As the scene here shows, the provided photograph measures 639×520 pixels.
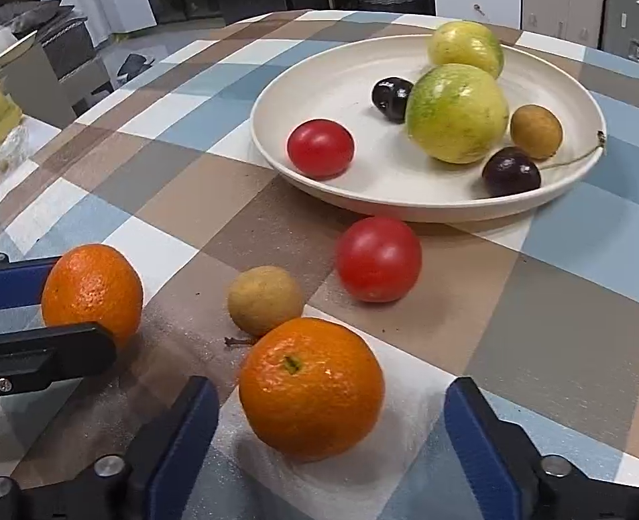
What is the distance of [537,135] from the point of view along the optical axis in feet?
0.574

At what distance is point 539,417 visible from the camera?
11.2cm

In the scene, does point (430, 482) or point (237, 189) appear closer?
point (430, 482)

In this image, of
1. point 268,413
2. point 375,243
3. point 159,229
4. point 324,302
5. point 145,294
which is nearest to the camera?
point 268,413

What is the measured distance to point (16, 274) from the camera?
0.132m

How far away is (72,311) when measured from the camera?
0.380 ft

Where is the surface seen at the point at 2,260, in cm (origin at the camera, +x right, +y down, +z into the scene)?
(-13.2, -0.2, 13.4)

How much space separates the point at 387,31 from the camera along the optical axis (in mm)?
359

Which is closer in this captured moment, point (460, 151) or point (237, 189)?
point (460, 151)

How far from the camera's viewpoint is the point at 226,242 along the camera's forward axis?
0.192 m

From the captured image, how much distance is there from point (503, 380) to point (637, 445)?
56 mm

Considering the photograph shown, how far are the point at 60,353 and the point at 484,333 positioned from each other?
14.4cm

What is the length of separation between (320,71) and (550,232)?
0.610 ft

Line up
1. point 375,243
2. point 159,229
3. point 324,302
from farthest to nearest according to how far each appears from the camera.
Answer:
1. point 159,229
2. point 324,302
3. point 375,243

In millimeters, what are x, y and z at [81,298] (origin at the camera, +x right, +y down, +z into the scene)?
(-77, 11, 117)

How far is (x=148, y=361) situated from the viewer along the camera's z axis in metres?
0.155

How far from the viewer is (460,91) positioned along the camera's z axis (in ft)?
0.528

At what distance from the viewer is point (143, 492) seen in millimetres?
65

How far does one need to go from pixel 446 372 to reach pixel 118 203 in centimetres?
21.4

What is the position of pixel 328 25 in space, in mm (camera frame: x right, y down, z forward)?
(9, -255, 397)

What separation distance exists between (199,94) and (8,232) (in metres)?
0.198

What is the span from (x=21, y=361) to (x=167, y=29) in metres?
3.048

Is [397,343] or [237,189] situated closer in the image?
[397,343]
